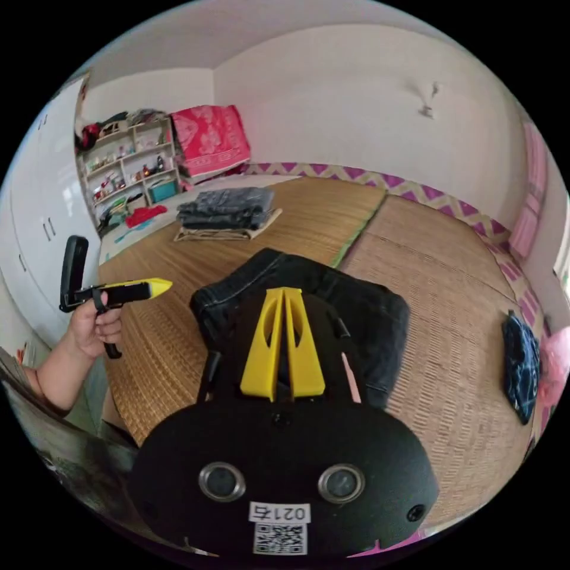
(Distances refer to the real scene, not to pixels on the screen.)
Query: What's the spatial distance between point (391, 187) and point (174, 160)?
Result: Around 2.88 m
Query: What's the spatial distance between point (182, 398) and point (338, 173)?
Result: Around 2.32 m
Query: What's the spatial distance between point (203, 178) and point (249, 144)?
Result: Around 0.92 m
